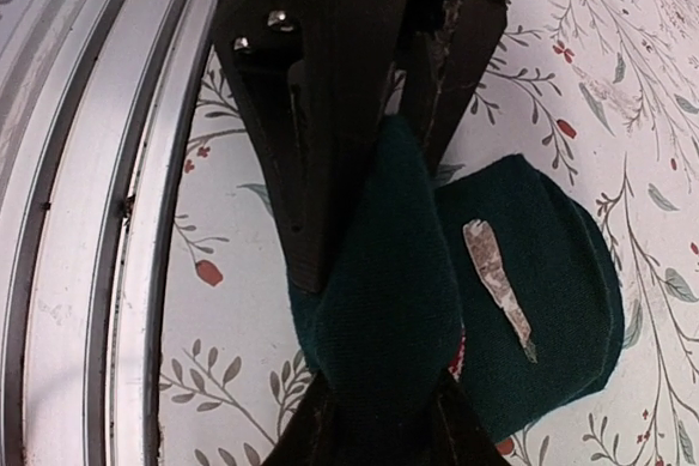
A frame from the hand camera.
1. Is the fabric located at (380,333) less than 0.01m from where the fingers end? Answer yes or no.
No
